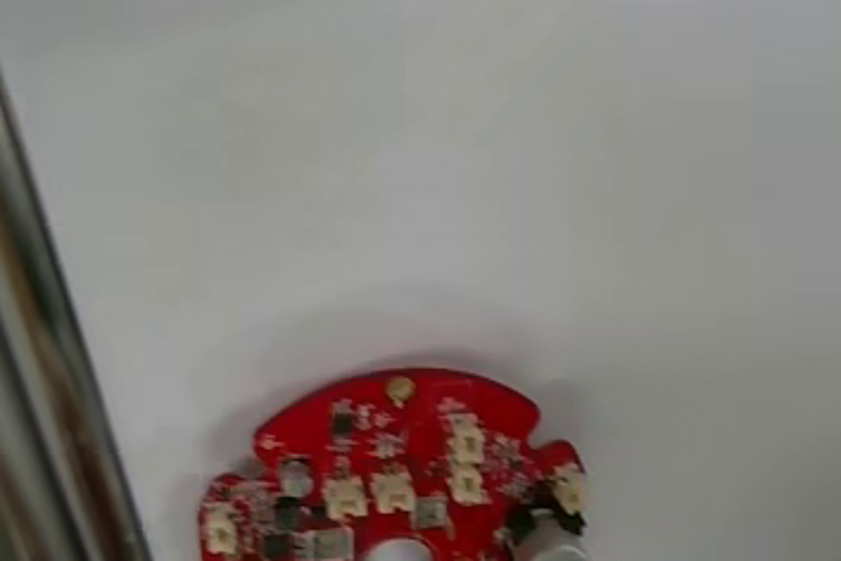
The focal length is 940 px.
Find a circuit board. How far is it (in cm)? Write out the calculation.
Position in the image: (383, 526)
Endpoints: (200, 516), (578, 536)
Size in the image = √((578 − 200)² + (536 − 516)²) = 379 px
Real size ≈ 8.6 cm
Depth = focal length × real size ÷ size in the image = 940 × 8.6 ÷ 379 = 21.3 cm
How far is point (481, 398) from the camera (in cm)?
20.9
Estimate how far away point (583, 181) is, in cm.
21.6
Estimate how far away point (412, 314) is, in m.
0.217
